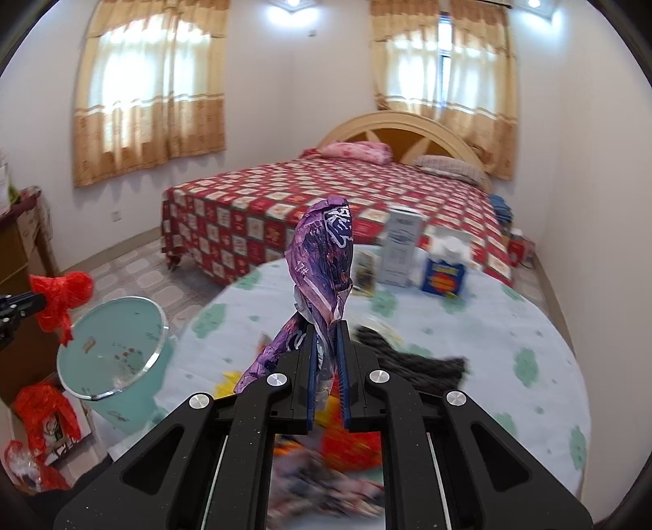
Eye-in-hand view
So how far away from us is the point at [453, 96] in this picture? In m, please. Digits only. 1.76
Roughly how much farther back than the point at [497, 184] is the point at [275, 63]? In m, please. Digits only. 0.38
Between the point at [140, 160] and the point at [334, 58], what's closest to the camera? point at [140, 160]
Quick one: depth of the point at [443, 142]? In m, please. Digits only. 1.99
Depth of the point at [236, 120] from the viewer? In m, please. Digits only. 2.24
From the point at [443, 142], how far is the point at [334, 58]? In m, please. Digits only. 1.59
Find the real distance, not the image one, between the point at [236, 120] and the point at [453, 96]. In m, please. Digits only. 2.22
